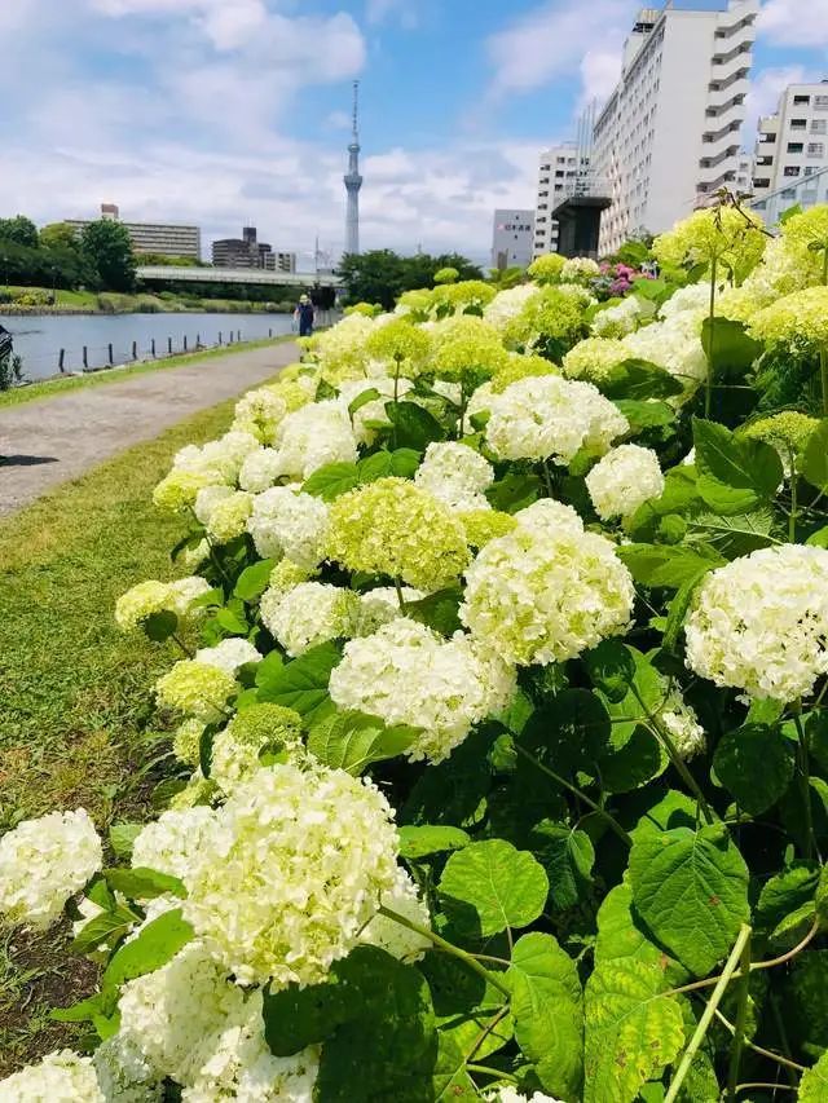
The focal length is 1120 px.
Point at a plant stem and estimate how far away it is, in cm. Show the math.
Pixel: (708, 1014)
Endpoints: (668, 1102), (748, 926)
Span in pixels = √((748 − 668)² + (1102 − 926)²) = 193 px
Actual span ≈ 18.1 cm
Distance = focal length × actual span / span in pixels = 1120 × 18.1 / 193 = 105.0 cm
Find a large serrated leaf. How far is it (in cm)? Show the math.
Pixel: (691, 892)
Endpoints: (672, 830), (712, 969)
Span in pixels = √((712 − 672)² + (969 − 830)²) = 145 px
Actual span ≈ 13.7 cm
Distance = focal length × actual span / span in pixels = 1120 × 13.7 / 145 = 105.8 cm
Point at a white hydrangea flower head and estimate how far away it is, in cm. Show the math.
Pixel: (293, 873)
Endpoints: (228, 969), (355, 777)
Span in pixels = √((355 − 228)² + (969 − 777)²) = 230 px
Actual span ≈ 21.4 cm
Distance = focal length × actual span / span in pixels = 1120 × 21.4 / 230 = 104.2 cm
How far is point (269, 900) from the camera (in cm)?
103.8
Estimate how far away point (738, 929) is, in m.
1.062
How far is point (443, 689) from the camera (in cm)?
108.1
